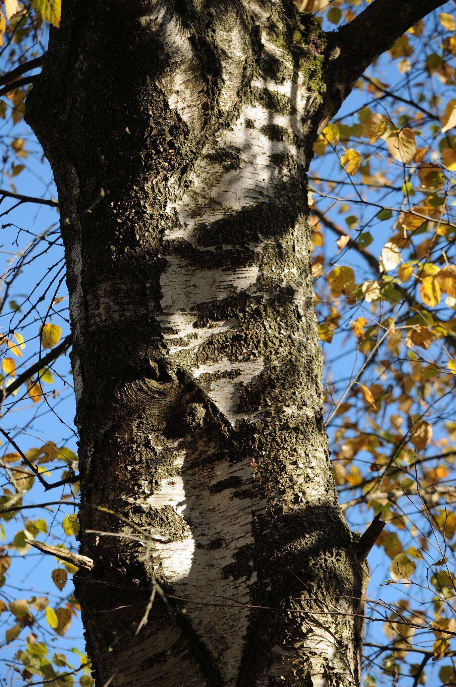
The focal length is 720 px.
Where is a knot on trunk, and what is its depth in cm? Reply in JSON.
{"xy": [151, 392], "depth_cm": 80.4}
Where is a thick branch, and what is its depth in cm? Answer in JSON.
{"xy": [369, 537], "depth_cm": 82.6}
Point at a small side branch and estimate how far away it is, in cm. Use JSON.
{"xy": [64, 555], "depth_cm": 73.3}
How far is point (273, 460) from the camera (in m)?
0.80
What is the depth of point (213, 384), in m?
0.83
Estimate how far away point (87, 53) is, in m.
0.94
